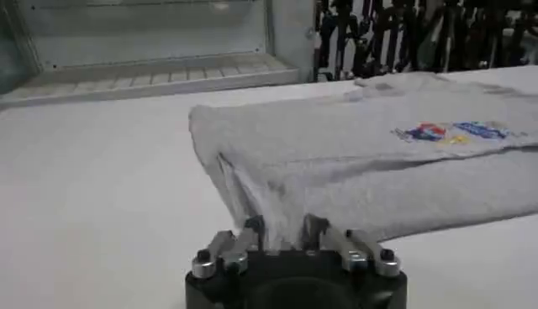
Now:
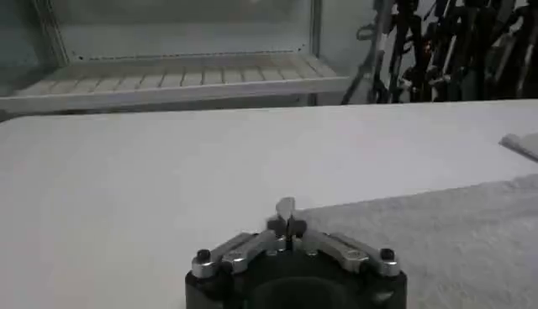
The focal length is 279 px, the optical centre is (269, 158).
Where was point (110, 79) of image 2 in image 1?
[85, 82]
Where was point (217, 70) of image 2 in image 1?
[182, 70]
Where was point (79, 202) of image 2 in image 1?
[73, 151]
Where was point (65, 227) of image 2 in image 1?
[66, 163]
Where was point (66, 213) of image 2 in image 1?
[65, 157]
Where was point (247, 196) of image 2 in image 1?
[195, 140]
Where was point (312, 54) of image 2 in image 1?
[268, 53]
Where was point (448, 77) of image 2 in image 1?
[387, 68]
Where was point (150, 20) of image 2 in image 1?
[119, 30]
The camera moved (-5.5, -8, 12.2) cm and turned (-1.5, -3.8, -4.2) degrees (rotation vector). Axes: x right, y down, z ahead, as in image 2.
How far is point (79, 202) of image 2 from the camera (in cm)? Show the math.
Match in image 1: (73, 151)
Lens distortion: small
Corrected for the turn = (73, 151) rotated by (1.5, 3.8, 4.2) degrees = (100, 131)
Shift in y = 131 - 202 = -71 px
Pixels from centre = 131 - 158 = -27 px
Depth = (focal length × move down - pixels from centre × move ahead) / shift = (279 × (-8) - (-27) × 12.2) / (-71) = (-2232 - (-329.4)) / (-71) = -1902.6 / (-71) = 26.8 cm
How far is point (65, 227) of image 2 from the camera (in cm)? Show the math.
Match in image 1: (66, 163)
Lens distortion: small
Corrected for the turn = (66, 163) rotated by (1.5, 3.8, 4.2) degrees = (93, 142)
Shift in y = 142 - 227 = -85 px
Pixels from centre = 142 - 158 = -16 px
Depth = (focal length × move down - pixels from centre × move ahead) / shift = (279 × (-8) - (-16) × 12.2) / (-85) = (-2232 - (-195.2)) / (-85) = -2036.8 / (-85) = 24.0 cm
